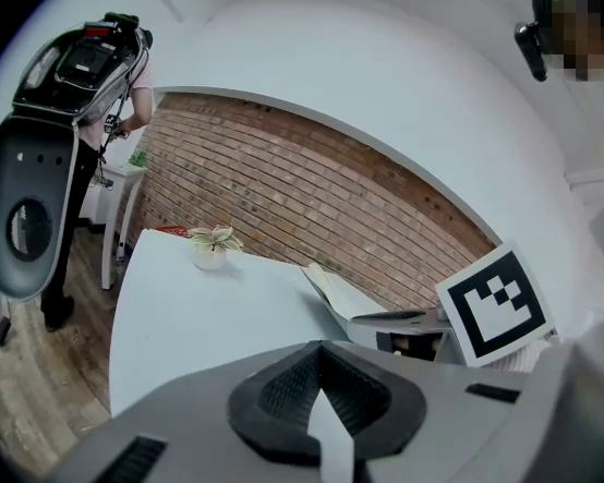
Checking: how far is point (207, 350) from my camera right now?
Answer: Roughly 14.3 centimetres.
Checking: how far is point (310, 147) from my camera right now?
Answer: Roughly 86.8 centimetres.
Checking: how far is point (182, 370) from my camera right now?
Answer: Roughly 10.7 centimetres.
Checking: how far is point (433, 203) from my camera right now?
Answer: Roughly 77.0 centimetres.
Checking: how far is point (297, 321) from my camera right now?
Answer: Roughly 28.1 centimetres.
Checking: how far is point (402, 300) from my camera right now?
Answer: Roughly 80.5 centimetres.
